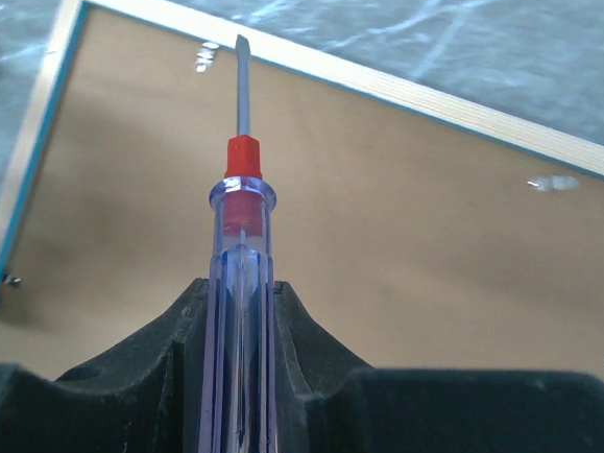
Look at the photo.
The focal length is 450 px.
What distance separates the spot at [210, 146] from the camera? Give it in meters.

About 0.304 m from the camera.

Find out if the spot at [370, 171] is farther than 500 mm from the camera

No.

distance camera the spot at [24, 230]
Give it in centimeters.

Estimated at 32.1 cm.

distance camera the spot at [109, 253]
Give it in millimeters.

315 mm or so.

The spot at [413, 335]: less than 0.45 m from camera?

Yes.

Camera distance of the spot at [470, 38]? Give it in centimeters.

28.7 cm or so.

